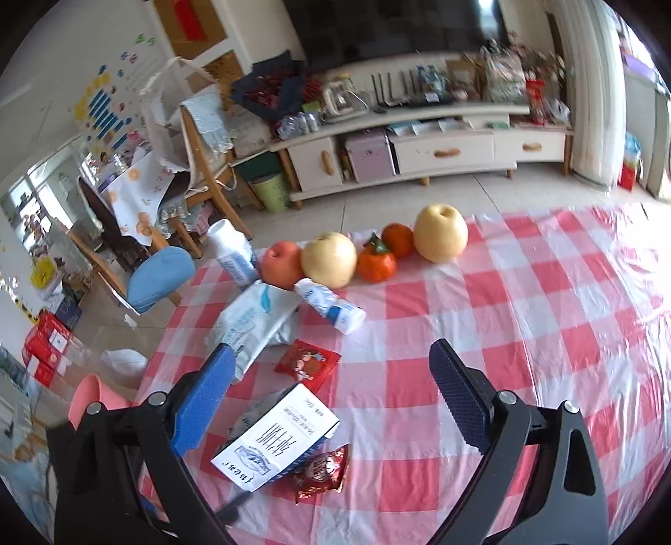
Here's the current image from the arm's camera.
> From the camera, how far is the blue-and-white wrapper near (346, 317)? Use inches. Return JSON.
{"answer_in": 11.5}
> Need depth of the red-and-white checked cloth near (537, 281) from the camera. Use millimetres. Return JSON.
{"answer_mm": 269}
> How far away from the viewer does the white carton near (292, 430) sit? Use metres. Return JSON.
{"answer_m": 0.209}
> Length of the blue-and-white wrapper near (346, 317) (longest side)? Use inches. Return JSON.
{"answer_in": 3.8}
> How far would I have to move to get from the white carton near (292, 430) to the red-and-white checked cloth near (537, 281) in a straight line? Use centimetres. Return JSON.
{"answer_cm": 35.2}
